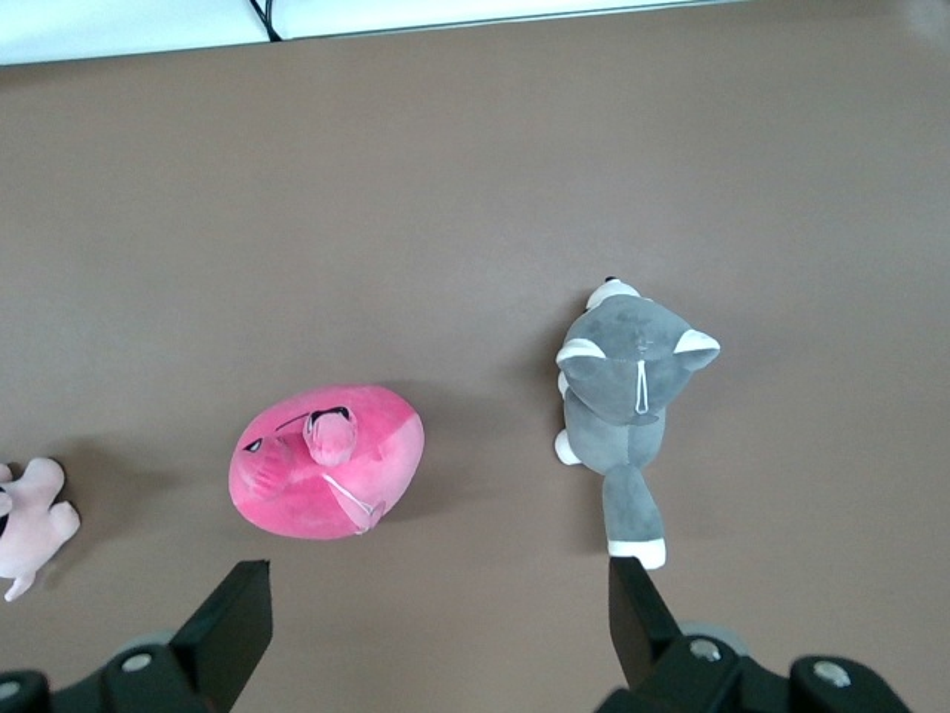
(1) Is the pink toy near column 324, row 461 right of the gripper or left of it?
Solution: left
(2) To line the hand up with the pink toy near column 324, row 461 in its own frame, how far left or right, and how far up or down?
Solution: 11.0 cm left, then 5.6 cm down
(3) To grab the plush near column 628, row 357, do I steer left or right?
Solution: right
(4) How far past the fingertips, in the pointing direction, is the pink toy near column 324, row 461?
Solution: about 29.2 cm
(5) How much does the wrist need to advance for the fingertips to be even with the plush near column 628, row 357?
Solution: about 32.3 cm
